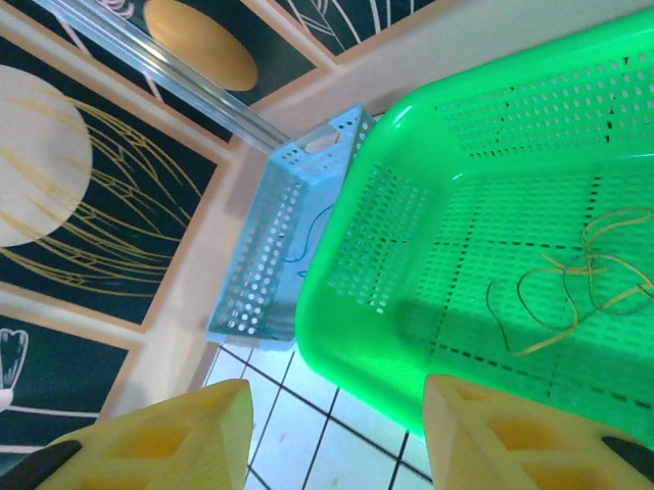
Operator: How far into the scene is pixel [370, 385], counting from the camera? (Unit: cm) Tell me briefly.
Robot: Around 26.8 centimetres.
Operator: How far into the scene is pixel [361, 41], counting from the camera? (Unit: cm) Tell me briefly.
Robot: Around 46.4 centimetres.
Operator: How far into the scene is pixel [90, 30], counting from the camera? (Unit: cm) Tell me briefly.
Robot: Around 59.3 centimetres.
Operator: How far into the scene is pixel [327, 14], counting from the camera? (Unit: cm) Tell me briefly.
Robot: Around 44.6 centimetres.
Operator: How far into the scene is pixel [54, 128], counting from the camera? (Unit: cm) Tell me briefly.
Robot: Around 58.6 centimetres.
